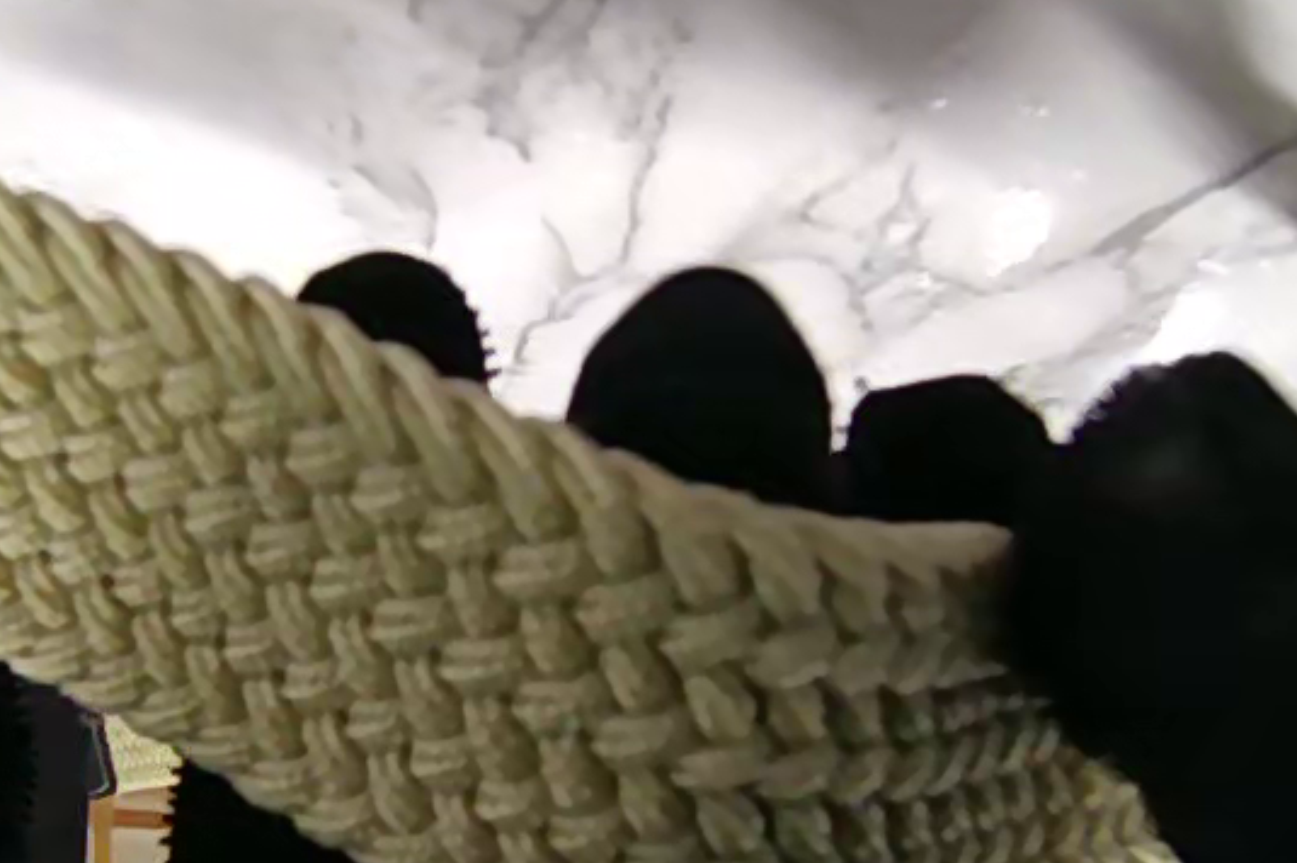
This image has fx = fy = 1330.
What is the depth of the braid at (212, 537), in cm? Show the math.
Real size ≈ 3.1 cm
Edges: (133, 728), (309, 307)
Size in the image = √((309 - 133)² + (728 - 307)²) = 456 px
Distance = focal length · real size / size in the image = 1330 · 3.1 / 456 = 9.0 cm
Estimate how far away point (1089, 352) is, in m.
0.22
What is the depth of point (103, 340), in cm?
8.7
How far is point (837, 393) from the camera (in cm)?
23.3
